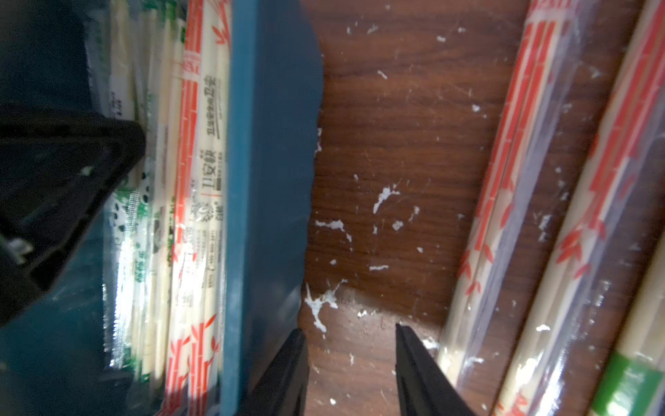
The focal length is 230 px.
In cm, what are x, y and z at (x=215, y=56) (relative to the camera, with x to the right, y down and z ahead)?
(-5.6, -6.6, 10.7)

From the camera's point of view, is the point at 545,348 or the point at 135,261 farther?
the point at 135,261

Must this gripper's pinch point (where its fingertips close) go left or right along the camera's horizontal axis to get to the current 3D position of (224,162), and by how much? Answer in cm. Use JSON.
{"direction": "left", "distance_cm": 6.1}

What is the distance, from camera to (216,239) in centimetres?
11.8

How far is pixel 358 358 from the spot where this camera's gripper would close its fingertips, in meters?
0.046

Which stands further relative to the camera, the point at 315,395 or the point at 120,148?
the point at 315,395

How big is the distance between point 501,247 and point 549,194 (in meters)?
0.028

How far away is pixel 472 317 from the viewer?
0.362 feet

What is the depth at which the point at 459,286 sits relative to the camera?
0.367 feet

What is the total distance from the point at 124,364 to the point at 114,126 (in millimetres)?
128

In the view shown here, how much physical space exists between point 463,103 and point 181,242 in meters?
0.148

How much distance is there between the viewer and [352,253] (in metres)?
0.127

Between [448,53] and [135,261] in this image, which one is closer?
[448,53]

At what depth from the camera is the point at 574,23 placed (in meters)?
0.088

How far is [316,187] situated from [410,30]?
8.2cm

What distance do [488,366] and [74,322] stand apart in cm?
22.6

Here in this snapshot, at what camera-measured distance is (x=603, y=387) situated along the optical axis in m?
0.100

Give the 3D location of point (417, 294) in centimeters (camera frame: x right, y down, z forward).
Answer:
(4.0, 4.0, 11.9)

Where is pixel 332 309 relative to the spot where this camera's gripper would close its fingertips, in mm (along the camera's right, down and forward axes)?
(-8, 1, 39)

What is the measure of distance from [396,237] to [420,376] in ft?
0.194

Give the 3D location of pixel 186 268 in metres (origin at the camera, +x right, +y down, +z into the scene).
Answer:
(-0.077, 0.028, 0.119)

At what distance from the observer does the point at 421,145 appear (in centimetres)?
11.1

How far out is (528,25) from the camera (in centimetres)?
9.3

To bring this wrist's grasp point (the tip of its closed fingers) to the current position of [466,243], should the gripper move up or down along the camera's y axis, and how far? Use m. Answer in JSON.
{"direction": "up", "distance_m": 0.036}

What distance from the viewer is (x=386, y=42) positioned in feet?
0.362
